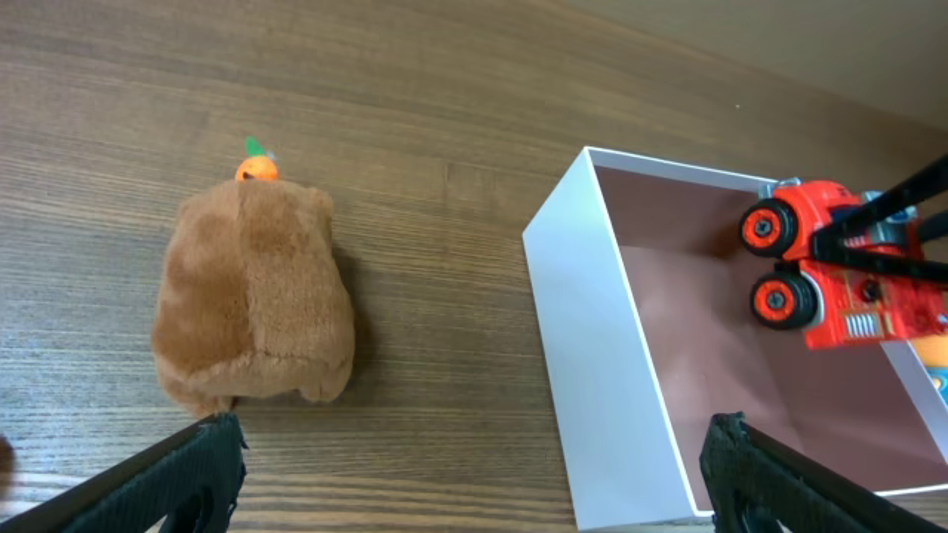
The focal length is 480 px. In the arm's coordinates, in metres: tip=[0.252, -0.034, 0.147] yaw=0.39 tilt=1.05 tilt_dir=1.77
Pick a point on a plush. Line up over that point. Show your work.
Plush: at (254, 296)
Where the gripper would land: (364, 513)
Gap right in the image ≈ -0.058 m
Gap up in the image ≈ 0.063 m
Image right, in the arm's axes = (cos(yaw), sin(yaw)) = (cos(0.39), sin(0.39)) = (0.925, 0.380)
Image up, in the arm's axes = (-sin(yaw), cos(yaw)) = (-0.380, 0.925)
Move = gap right * image right + gap up * image up = -0.058 * (0.925, 0.380) + 0.063 * (-0.380, 0.925) = (-0.078, 0.036) m
New position = tip + move = (0.252, -0.034) + (-0.078, 0.036) = (0.174, 0.002) m
Distance to move = sqrt((-0.078)^2 + 0.036^2) = 0.086 m
Lined up before moving (within 0.02 m)? 0.086 >= 0.02, so no
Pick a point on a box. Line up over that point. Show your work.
Box: at (608, 369)
Where the gripper would land: (364, 513)
Gap right in the image ≈ 0.103 m
Gap up in the image ≈ 0.061 m
Image right, in the arm's axes = (cos(yaw), sin(yaw)) = (cos(0.39), sin(0.39)) = (0.925, 0.380)
Image up, in the arm's axes = (-sin(yaw), cos(yaw)) = (-0.380, 0.925)
Move = gap right * image right + gap up * image up = 0.103 * (0.925, 0.380) + 0.061 * (-0.380, 0.925) = (0.072, 0.096) m
New position = tip + move = (0.252, -0.034) + (0.072, 0.096) = (0.324, 0.062) m
Distance to move = sqrt(0.072^2 + 0.096^2) = 0.120 m
Lined up before moving (within 0.02 m)? 0.120 >= 0.02, so no
